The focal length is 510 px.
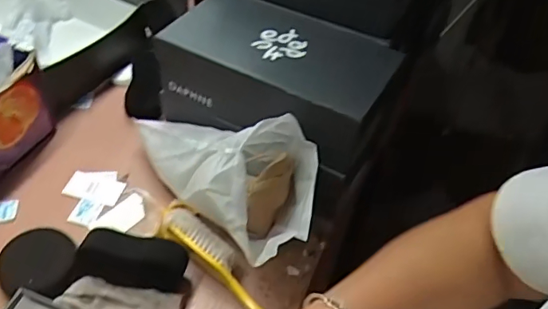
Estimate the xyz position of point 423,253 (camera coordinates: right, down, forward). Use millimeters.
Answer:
(115, 76, 396)

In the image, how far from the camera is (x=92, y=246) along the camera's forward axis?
1.850 feet

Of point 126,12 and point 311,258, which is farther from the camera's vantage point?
point 126,12

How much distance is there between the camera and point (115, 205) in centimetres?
68.9

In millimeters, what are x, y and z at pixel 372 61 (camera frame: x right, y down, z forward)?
(127, -119, 657)

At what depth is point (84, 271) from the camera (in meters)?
0.593

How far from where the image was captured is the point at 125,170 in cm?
72.5

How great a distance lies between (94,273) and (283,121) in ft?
0.937

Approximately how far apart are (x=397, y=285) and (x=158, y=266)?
303mm

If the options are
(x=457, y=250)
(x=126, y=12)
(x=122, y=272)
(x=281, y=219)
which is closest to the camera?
(x=457, y=250)

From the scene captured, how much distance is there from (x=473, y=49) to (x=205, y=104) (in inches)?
27.84

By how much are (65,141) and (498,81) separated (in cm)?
91.4

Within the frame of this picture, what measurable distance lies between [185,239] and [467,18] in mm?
801

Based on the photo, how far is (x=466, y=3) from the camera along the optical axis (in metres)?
1.045

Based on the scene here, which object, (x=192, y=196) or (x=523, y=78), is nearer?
(x=192, y=196)

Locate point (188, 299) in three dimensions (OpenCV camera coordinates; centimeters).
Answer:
(-10.2, 17.2, 60.5)

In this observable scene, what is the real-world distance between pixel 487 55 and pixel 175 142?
0.790 meters

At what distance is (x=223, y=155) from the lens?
0.588 m

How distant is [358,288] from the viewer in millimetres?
388

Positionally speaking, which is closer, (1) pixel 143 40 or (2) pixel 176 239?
(2) pixel 176 239

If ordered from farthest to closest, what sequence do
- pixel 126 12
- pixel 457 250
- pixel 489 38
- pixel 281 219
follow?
1. pixel 489 38
2. pixel 126 12
3. pixel 281 219
4. pixel 457 250

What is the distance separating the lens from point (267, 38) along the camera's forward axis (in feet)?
2.180

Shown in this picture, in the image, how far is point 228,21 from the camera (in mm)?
658
